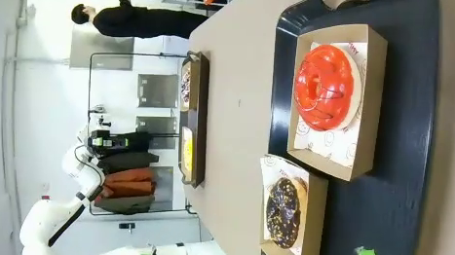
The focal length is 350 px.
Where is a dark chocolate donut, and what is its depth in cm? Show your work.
Pixel: (285, 211)
Opposite edges: (283, 177), (283, 248)
Apparent span = 248 − 177 = 71 px
Real span ≈ 9.5 cm
Distance = focal length × real span ÷ apparent span = 350 × 9.5 ÷ 71 = 46.8 cm
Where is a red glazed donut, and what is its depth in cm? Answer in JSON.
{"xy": [327, 86], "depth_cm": 34.5}
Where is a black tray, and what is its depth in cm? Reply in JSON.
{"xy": [413, 163], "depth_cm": 28.6}
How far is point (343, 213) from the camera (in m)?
0.382
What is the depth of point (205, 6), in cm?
373.3
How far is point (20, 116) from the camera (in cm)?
381.6
